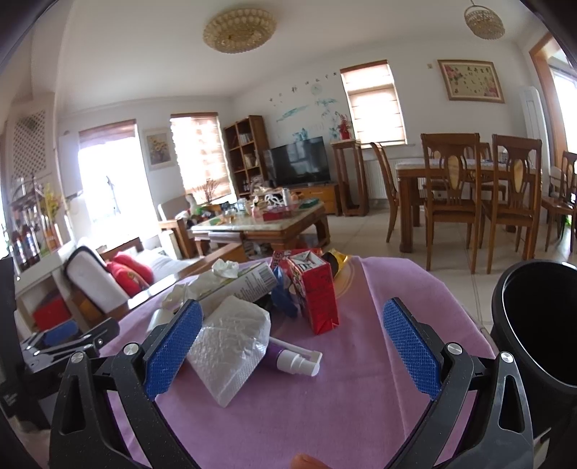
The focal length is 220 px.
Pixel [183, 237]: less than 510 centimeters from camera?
Yes

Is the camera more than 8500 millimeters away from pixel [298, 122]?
No

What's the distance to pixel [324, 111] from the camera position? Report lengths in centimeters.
332.8 centimeters.

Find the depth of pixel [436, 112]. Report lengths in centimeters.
Depth: 235.3 centimeters.

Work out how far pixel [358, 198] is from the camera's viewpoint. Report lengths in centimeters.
The camera is 333.2 centimeters from pixel [358, 198].

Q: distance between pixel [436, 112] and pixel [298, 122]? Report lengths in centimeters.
My estimate is 240.4 centimeters.

